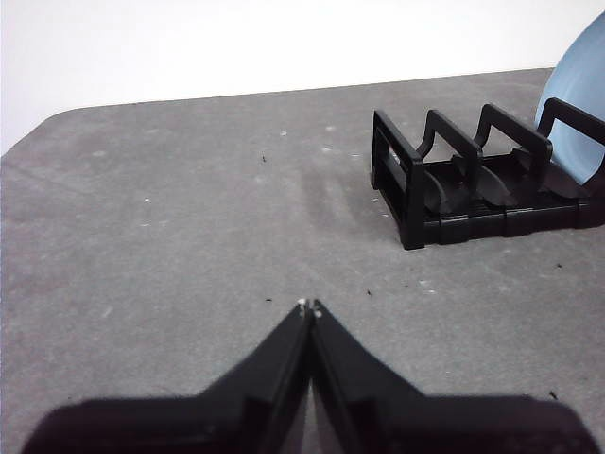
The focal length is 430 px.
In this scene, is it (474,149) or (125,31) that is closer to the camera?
(474,149)

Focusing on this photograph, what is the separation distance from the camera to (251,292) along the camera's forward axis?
318 mm

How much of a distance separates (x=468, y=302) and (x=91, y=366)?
25.0 cm

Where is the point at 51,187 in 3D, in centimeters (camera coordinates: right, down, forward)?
(-28.8, -4.5, 48.1)

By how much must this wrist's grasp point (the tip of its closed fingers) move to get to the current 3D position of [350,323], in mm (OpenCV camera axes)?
(26, 35, 165)

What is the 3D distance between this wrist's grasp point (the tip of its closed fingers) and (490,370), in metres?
0.175

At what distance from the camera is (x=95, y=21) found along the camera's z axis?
67.3 centimetres

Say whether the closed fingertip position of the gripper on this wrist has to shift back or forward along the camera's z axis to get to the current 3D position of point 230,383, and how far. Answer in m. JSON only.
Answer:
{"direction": "back", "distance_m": 0.041}

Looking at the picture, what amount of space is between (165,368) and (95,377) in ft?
0.135

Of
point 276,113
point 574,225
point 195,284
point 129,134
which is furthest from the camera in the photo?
point 276,113

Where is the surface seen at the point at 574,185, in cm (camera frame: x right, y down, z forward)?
(22.9, -3.6, 37.5)

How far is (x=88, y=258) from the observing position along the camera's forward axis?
1.192ft

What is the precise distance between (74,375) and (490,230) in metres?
0.321

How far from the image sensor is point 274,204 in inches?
16.76

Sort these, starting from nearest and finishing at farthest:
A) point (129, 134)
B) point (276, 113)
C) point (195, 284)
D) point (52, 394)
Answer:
point (52, 394), point (195, 284), point (129, 134), point (276, 113)

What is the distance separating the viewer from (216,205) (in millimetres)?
430

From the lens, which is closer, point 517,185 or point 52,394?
point 52,394

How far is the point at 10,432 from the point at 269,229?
230 mm

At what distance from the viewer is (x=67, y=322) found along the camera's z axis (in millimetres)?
300

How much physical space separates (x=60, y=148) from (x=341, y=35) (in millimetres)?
471

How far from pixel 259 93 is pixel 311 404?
628 millimetres

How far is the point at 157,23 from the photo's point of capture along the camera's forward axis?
686 millimetres

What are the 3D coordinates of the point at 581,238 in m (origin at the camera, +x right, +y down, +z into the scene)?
(0.224, 0.009, 0.356)

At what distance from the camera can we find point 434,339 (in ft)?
0.900

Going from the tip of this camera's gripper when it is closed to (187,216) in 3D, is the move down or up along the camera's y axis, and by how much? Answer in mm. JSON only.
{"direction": "up", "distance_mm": 41}

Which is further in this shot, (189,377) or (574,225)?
(574,225)

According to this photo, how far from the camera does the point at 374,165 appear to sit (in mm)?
436
